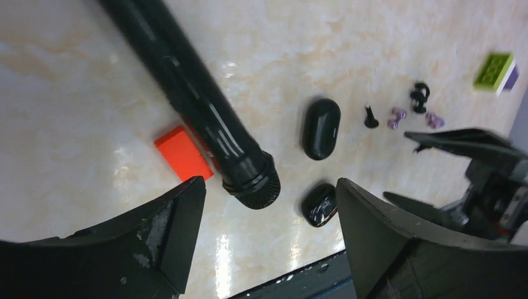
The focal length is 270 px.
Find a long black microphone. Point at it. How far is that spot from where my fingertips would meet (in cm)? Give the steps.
Where the fingertips would meet: at (268, 184), depth ~ 14.9 cm
Long black microphone: at (142, 17), depth ~ 15.7 cm
Ahead = object depth - fingertip depth = 15.7 - 14.9 = 0.8 cm
Right of the fingertips ~ -7.4 cm
Down from the fingertips ~ -9.7 cm
Distance = sqrt(ahead**2 + right**2 + down**2) = sqrt(0.8**2 + (-7.4)**2 + (-9.7)**2) = 12.2 cm
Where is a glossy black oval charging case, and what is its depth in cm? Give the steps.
Location: (323, 114)
Edges: (315, 159), (325, 98)
Span in pixels = sqrt((325 - 315)**2 + (159 - 98)**2) = 62 px
Physical span ~ 6.4 cm
Depth = focal length * physical span / span in pixels = 270 * 6.4 / 62 = 27.9 cm
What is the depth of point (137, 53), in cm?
16.8
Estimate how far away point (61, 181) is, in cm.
18.6
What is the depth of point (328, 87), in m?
0.29
